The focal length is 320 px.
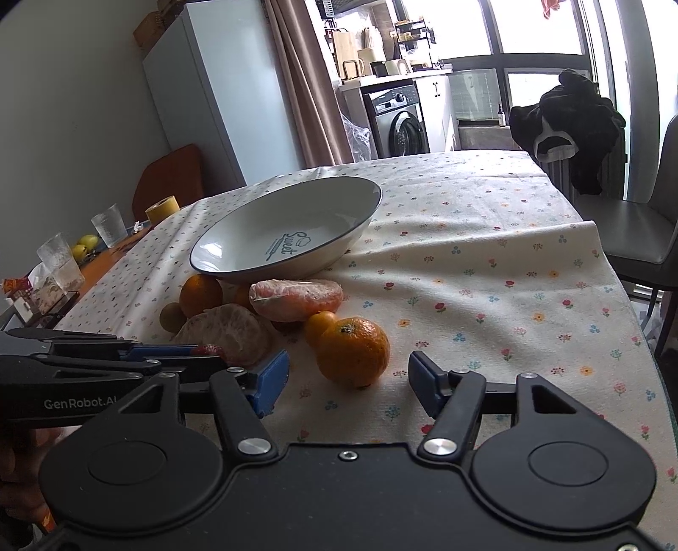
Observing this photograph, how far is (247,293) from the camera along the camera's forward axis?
0.242 meters

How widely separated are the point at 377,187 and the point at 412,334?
6.78 inches

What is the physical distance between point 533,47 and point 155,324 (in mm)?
2831

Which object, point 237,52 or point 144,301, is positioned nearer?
point 144,301

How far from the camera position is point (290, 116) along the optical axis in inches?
46.81

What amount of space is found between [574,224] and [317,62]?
4.342 feet

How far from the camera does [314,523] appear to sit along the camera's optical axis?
1.49 inches

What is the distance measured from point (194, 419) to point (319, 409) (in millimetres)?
83

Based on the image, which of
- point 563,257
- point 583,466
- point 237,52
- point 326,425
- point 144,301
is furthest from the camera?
point 237,52

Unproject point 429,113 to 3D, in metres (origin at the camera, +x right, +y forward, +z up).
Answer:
(0.585, 1.998, 1.198)

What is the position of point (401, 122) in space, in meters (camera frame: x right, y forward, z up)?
(0.324, 1.735, 0.961)

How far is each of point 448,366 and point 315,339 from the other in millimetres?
79

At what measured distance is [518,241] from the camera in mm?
215

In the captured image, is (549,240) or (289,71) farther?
(289,71)

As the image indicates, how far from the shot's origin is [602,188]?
2.688 ft

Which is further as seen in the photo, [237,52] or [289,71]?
[289,71]

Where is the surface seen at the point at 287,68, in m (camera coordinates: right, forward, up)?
(-0.249, 1.078, 0.876)

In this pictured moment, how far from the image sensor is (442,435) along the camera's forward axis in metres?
0.061

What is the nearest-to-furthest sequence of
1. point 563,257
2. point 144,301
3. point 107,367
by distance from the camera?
1. point 107,367
2. point 563,257
3. point 144,301

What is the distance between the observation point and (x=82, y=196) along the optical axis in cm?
96.7

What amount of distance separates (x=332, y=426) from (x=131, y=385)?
9.8 cm

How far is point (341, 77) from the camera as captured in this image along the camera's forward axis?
4.877 ft

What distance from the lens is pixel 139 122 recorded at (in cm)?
110.0
